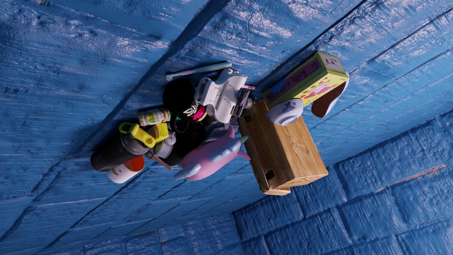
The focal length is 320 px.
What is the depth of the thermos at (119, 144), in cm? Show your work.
Edges: (95, 169), (139, 125)
True span across the view ~ 17.6 cm
Span in the image = sqrt((139 - 95)**2 + (169 - 125)**2) = 62 px
Depth = focal length * true span / span in the image = 320 * 17.6 / 62 = 90.8 cm
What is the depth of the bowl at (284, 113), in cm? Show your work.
Edges: (267, 117), (302, 100)
True span across the view ~ 11.3 cm
Span in the image = sqrt((302 - 267)**2 + (117 - 100)**2) = 39 px
Depth = focal length * true span / span in the image = 320 * 11.3 / 39 = 92.7 cm
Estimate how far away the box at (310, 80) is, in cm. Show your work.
Edges: (267, 107), (339, 61)
True span across the view ~ 25.0 cm
Span in the image = sqrt((339 - 267)**2 + (107 - 61)**2) = 85 px
Depth = focal length * true span / span in the image = 320 * 25.0 / 85 = 94.1 cm
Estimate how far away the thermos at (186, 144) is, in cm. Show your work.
Edges: (162, 160), (204, 125)
True span across the view ~ 16.9 cm
Span in the image = sqrt((204 - 162)**2 + (160 - 125)**2) = 55 px
Depth = focal length * true span / span in the image = 320 * 16.9 / 55 = 98.3 cm
